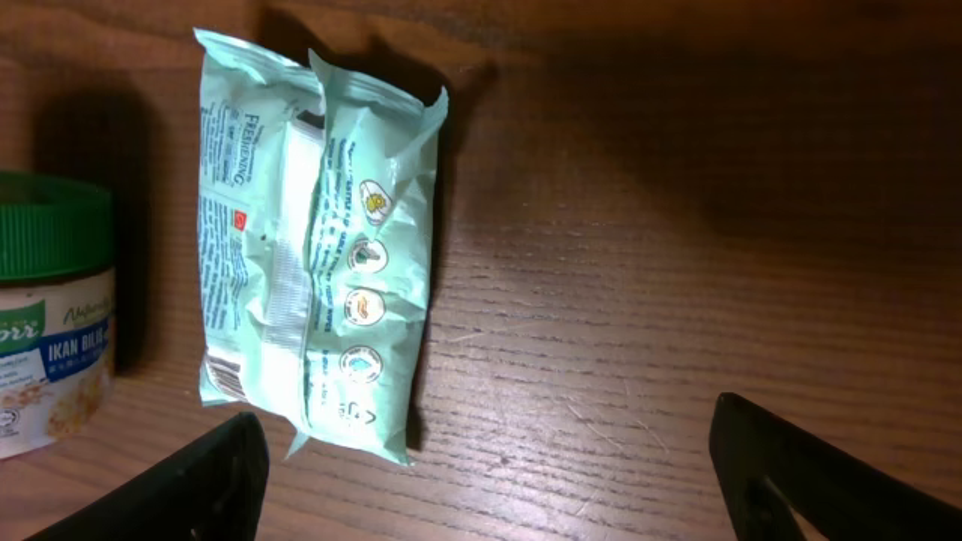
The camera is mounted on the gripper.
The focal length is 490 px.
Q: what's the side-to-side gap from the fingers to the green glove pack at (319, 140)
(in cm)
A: From here, 4.3 cm to the left.
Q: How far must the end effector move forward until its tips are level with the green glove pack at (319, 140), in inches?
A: 2.4 in along the approach axis.
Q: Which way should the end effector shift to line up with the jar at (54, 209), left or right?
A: Left for the jar at (54, 209).
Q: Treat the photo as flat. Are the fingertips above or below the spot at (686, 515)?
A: In the photo, the fingertips are above the spot at (686, 515).
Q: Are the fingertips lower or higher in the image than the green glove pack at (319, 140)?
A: In the image, the fingertips appear lower than the green glove pack at (319, 140).
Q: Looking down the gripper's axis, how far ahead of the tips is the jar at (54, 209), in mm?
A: Approximately 68 mm.
